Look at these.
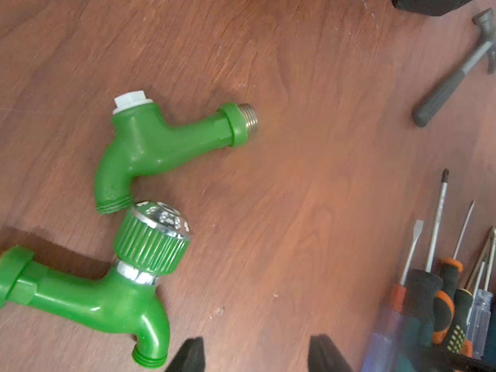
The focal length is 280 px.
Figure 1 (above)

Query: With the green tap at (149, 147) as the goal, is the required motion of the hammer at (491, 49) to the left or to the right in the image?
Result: Left
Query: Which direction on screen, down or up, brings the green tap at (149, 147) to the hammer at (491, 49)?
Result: Up
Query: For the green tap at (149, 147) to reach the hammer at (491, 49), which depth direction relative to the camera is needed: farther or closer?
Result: Farther
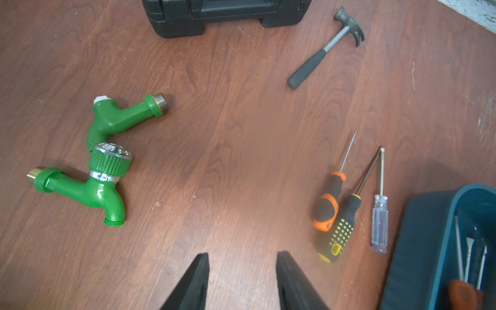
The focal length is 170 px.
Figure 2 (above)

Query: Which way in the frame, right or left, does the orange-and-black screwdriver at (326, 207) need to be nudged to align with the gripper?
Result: Left
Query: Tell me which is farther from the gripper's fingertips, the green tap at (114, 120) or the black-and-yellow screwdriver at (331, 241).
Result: The green tap
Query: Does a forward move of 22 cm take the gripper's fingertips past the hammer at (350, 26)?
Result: No
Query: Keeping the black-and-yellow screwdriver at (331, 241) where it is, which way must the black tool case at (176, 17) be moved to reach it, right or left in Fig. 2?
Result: Right
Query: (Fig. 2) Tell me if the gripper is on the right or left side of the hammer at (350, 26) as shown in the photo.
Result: Left
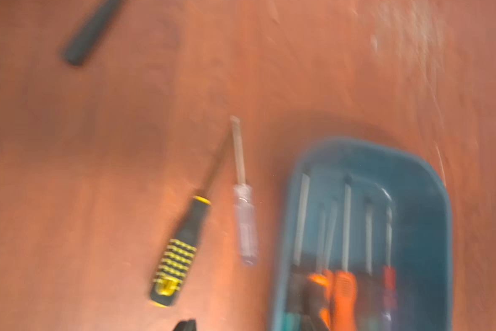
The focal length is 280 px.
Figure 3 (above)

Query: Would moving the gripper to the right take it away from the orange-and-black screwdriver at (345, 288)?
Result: No
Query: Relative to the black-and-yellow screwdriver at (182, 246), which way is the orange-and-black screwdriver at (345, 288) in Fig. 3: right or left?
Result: Right
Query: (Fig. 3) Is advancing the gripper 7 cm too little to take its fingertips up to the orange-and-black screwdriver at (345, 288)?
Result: Yes
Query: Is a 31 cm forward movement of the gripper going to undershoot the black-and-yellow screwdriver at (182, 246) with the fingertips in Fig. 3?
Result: No
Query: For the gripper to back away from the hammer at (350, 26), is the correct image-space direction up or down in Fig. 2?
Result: Down
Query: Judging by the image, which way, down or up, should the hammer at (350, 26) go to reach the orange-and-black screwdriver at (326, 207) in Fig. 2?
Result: Down
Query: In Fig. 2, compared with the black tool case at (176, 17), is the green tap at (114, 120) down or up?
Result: Down
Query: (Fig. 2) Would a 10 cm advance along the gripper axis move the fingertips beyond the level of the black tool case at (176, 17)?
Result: No
